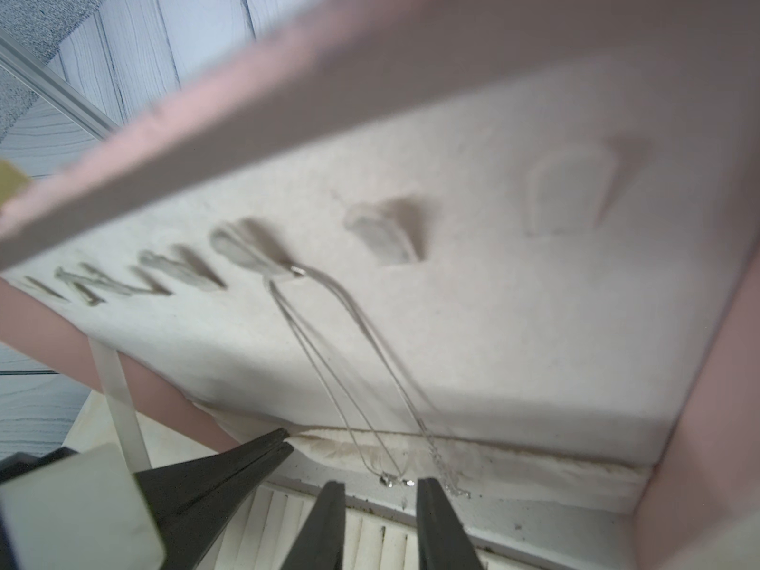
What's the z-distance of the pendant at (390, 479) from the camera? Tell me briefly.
That's 15.3 centimeters.
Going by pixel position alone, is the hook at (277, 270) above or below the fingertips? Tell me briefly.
The hook at (277, 270) appears above the fingertips in the photo.
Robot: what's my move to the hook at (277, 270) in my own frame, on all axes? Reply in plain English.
To get to the hook at (277, 270): 2.3 centimeters to the left, 6.2 centimeters up and 0.3 centimeters forward.
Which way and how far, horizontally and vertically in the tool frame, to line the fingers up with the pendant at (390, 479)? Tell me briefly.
Move 0.5 centimeters to the right and 5.1 centimeters down.
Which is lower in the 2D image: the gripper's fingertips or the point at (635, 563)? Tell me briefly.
In the 2D image, the point at (635, 563) appears lower than the gripper's fingertips.
